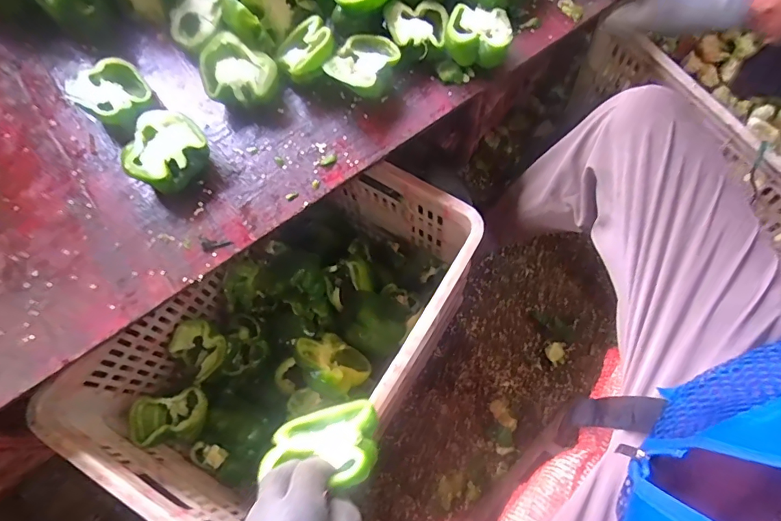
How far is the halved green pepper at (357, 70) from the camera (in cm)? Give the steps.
Edges: (334, 52), (389, 85)
Real span ≈ 7.9 cm
Span in the image = √((389 - 334)² + (85 - 52)²) = 64 px
Focal length ≈ 460 px
Distance = focal length × real span / span in the image = 460 × 7.9 / 64 = 56.8 cm
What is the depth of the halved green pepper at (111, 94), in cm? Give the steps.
Edges: (66, 81), (133, 134)
Real span ≈ 10.4 cm
Span in the image = √((133 - 66)² + (134 - 81)²) = 85 px
Distance = focal length × real span / span in the image = 460 × 10.4 / 85 = 56.3 cm
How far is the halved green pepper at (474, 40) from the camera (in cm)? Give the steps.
Edges: (444, 36), (513, 36)
Real span ≈ 8.7 cm
Span in the image = 513 - 444 = 69 px
Distance = focal length × real span / span in the image = 460 × 8.7 / 69 = 58.0 cm
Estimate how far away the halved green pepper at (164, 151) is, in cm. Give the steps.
Edges: (136, 122), (208, 162)
Real span ≈ 9.6 cm
Span in the image = √((208 - 136)² + (162 - 122)²) = 82 px
Distance = focal length × real span / span in the image = 460 × 9.6 / 82 = 53.9 cm
